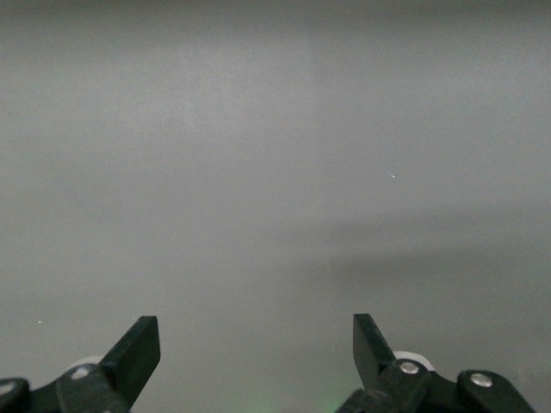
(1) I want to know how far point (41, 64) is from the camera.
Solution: about 557 mm
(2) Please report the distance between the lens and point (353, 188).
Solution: about 581 mm
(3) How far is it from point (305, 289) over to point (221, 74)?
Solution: about 405 mm
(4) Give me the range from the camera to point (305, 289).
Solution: about 617 mm
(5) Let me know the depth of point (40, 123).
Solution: about 575 mm
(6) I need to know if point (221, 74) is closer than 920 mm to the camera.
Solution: yes
